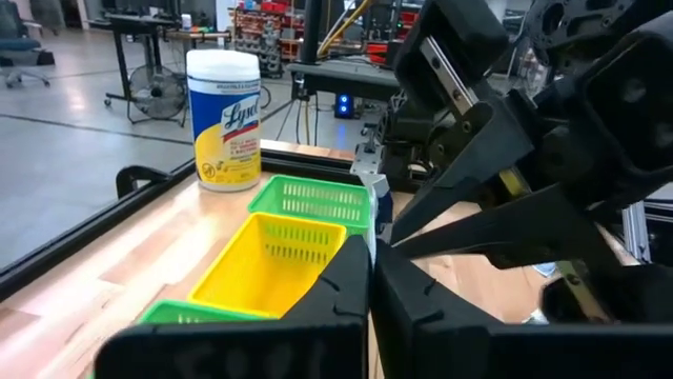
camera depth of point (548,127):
0.148m
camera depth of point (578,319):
0.166m
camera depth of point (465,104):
0.168m
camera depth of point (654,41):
0.112m
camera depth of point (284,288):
0.373m
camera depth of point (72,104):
3.928m
